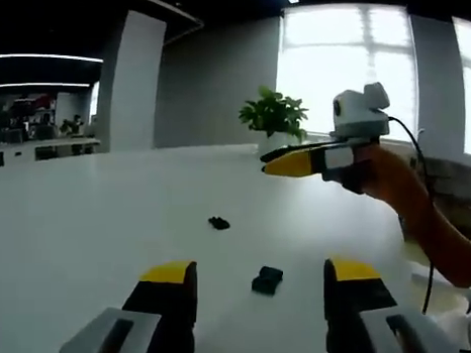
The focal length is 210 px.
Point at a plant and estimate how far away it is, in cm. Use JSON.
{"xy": [277, 112], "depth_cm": 104.5}
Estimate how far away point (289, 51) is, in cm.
237.9
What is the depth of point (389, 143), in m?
1.818
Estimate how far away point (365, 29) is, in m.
1.854
